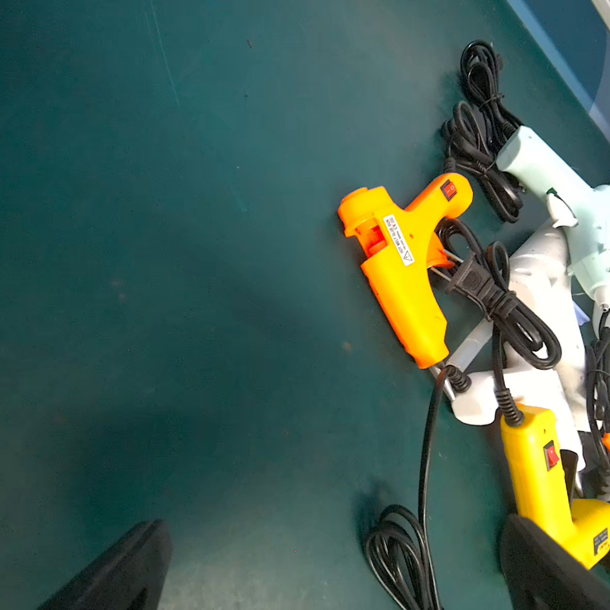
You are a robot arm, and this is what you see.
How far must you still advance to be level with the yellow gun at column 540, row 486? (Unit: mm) Approx. 69 millimeters.
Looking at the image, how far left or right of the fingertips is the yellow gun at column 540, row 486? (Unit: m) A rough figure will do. 0.11 meters to the right.
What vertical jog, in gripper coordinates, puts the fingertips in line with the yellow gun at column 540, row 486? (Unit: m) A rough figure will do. 0.07 meters down.
